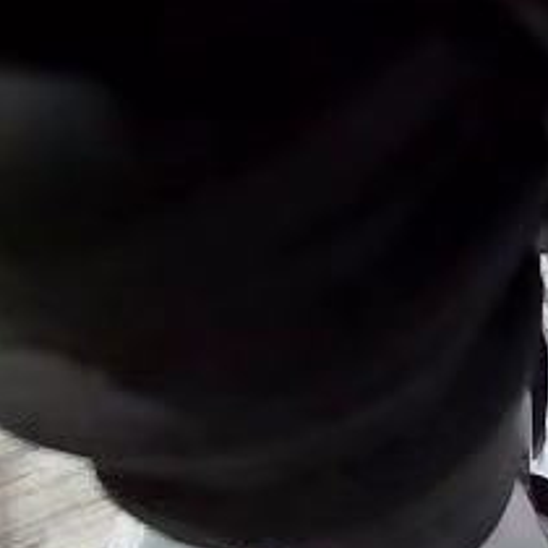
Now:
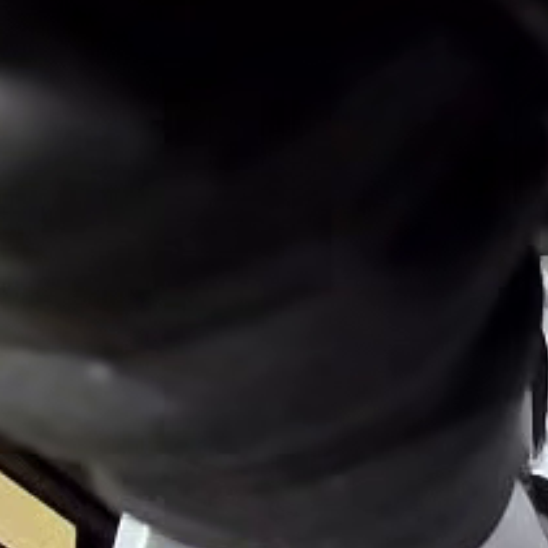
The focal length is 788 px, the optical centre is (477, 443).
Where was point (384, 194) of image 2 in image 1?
on the gripper
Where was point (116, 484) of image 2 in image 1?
on the gripper
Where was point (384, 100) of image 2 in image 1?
on the gripper
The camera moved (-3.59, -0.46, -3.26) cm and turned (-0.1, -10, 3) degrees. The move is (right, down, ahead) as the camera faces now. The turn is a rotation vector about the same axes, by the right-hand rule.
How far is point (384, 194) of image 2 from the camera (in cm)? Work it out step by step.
Same point in image 1: it moves with the camera, so can't triangulate
Depth by eye ≈ 5.2 cm
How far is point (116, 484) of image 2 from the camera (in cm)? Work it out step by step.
Same point in image 1: it moves with the camera, so can't triangulate
Depth by eye ≈ 6.8 cm
